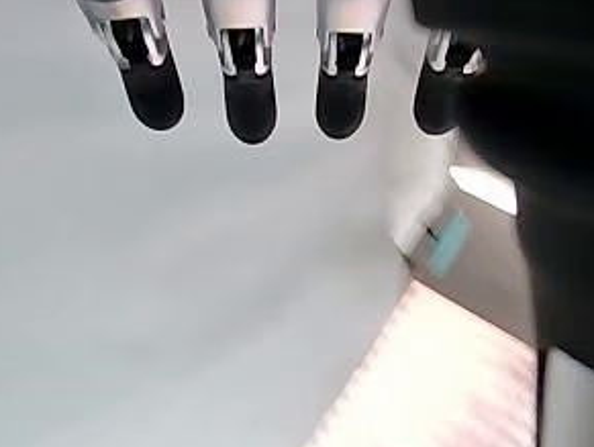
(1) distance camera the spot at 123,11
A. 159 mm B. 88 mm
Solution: A. 159 mm
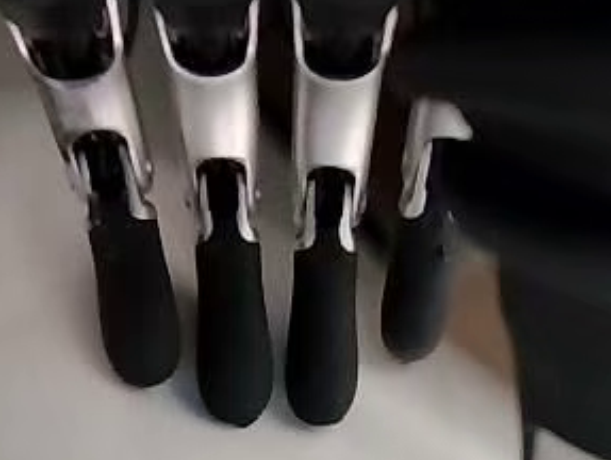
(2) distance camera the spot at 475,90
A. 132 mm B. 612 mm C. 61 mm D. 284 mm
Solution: C. 61 mm
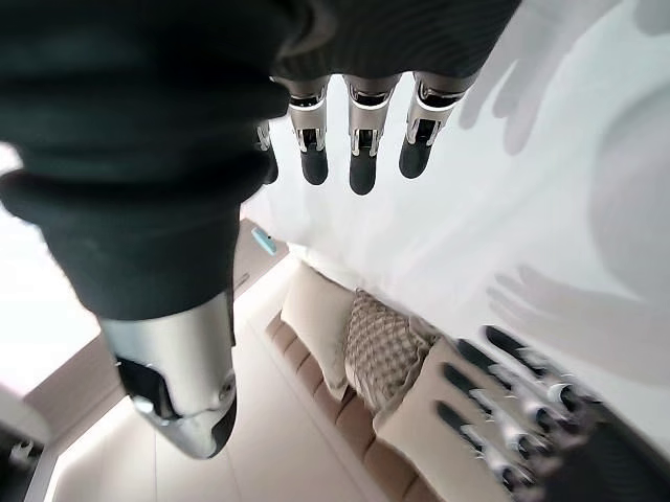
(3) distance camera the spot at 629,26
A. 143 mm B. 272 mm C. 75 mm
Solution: A. 143 mm
